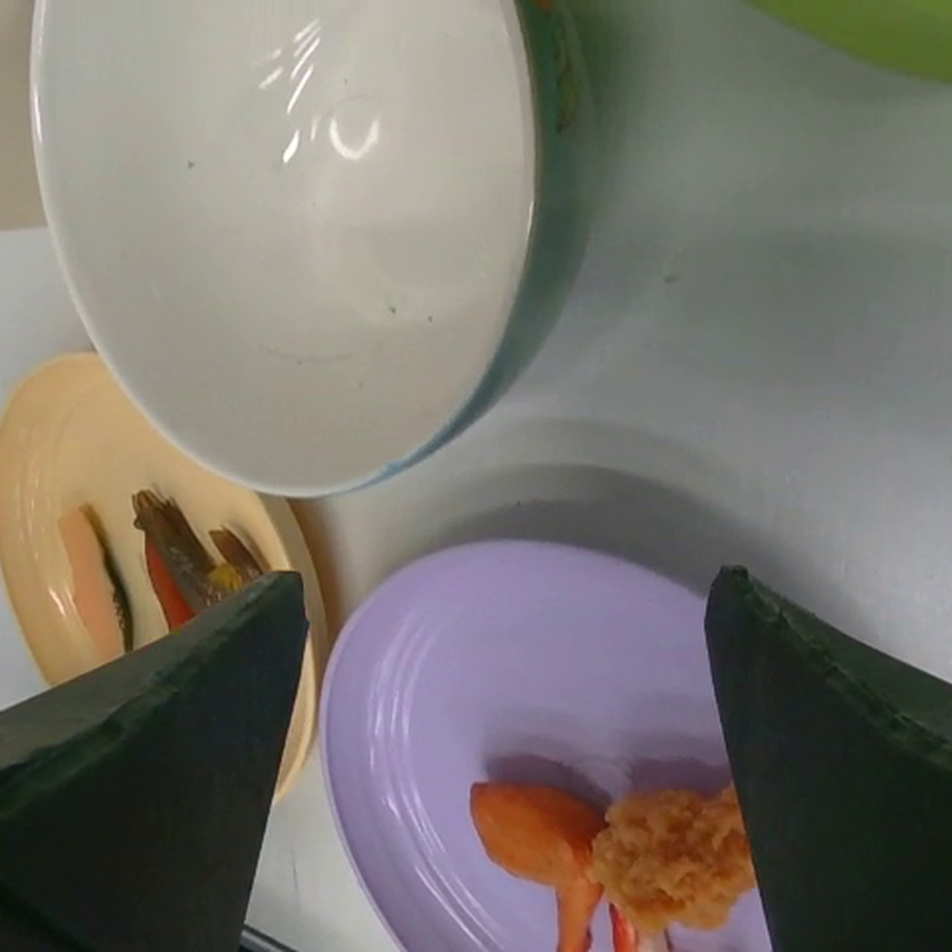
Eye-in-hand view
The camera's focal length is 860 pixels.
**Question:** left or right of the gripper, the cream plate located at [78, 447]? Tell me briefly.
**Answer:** left

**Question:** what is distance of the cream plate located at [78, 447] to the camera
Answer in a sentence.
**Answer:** The camera is 36.5 cm from the cream plate located at [78, 447].

